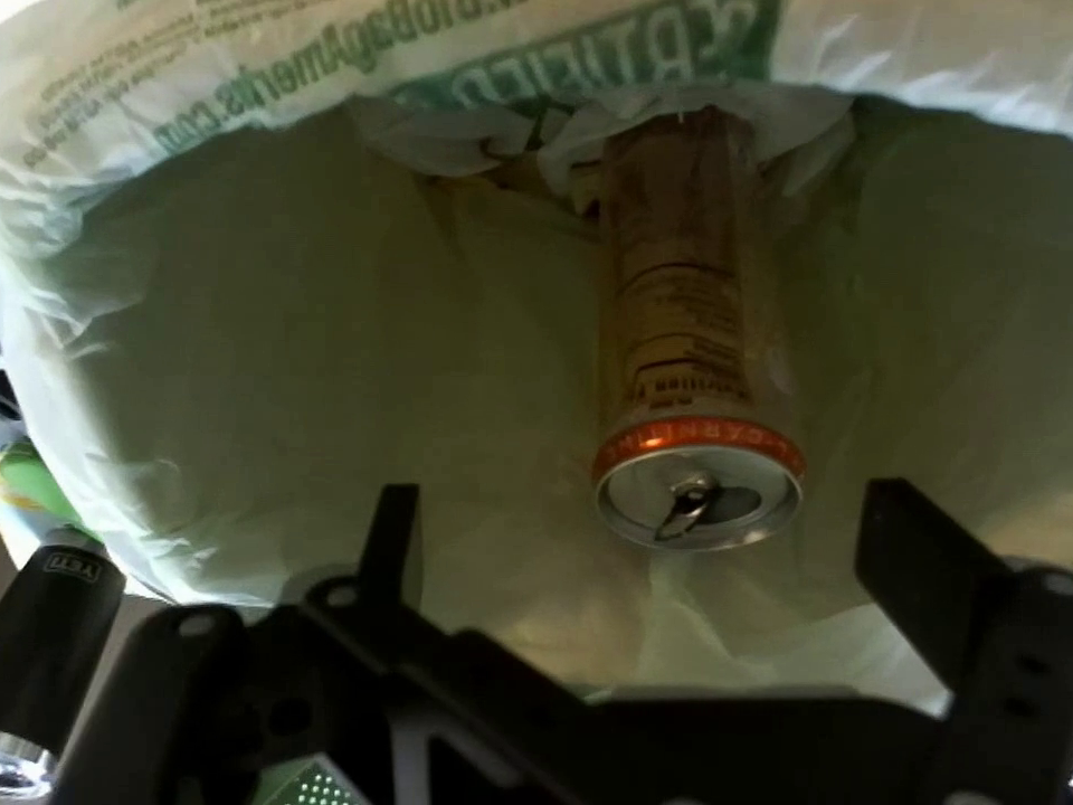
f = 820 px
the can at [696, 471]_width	4.9 centimetres
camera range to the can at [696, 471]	20.8 centimetres
